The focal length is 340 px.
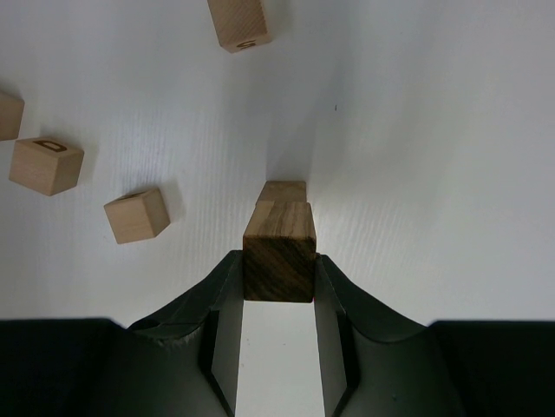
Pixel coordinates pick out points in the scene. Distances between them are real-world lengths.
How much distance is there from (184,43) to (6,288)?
0.256 m

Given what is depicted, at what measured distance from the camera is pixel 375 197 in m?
0.253

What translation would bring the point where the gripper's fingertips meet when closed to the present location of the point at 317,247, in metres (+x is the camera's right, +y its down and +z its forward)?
(0.029, 0.005, 0.118)

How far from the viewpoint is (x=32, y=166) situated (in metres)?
0.226

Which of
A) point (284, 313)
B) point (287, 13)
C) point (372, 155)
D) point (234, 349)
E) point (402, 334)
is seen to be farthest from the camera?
point (284, 313)

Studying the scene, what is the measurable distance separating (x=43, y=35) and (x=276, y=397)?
1.117 ft

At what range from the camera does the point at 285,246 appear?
0.136m

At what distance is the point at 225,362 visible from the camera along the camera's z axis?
0.318 ft

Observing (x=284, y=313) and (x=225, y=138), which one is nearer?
(x=225, y=138)

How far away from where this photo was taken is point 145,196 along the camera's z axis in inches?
9.27

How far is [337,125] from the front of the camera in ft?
0.782

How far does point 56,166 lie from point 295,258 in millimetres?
187

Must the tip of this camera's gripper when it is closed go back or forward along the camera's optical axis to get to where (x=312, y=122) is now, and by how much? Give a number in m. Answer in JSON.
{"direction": "forward", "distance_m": 0.089}

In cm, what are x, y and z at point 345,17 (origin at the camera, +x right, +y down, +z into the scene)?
(4.0, -12.5, 21.8)

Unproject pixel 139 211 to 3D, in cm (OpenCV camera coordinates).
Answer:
(-9.9, -0.1, 23.3)

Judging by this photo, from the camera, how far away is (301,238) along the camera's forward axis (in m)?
0.135

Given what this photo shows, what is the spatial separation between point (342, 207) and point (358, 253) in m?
0.040

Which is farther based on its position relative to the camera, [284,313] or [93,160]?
[284,313]

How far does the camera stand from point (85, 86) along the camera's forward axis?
0.777 feet

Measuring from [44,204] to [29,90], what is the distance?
0.277ft

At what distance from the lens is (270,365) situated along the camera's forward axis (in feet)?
0.995

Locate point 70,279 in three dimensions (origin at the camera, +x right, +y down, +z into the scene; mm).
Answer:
(-180, 56, 285)

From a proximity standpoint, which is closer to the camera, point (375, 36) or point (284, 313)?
point (375, 36)

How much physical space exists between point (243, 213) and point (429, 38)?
174mm

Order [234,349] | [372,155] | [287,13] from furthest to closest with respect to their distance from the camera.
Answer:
[372,155], [287,13], [234,349]

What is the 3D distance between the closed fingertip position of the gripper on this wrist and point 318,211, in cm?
11.5

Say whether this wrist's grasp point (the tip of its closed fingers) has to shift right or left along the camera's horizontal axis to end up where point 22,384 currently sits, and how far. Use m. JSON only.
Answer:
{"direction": "left", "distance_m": 0.020}
